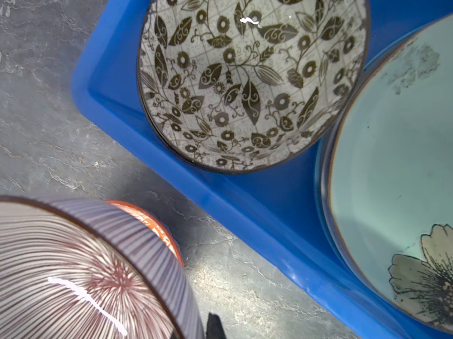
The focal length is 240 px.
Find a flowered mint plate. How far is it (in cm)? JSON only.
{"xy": [429, 169], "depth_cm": 16.8}
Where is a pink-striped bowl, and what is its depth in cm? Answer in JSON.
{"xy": [82, 296], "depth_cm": 12.7}
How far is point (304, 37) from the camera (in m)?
0.15
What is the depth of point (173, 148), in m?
0.14
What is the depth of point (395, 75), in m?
0.16
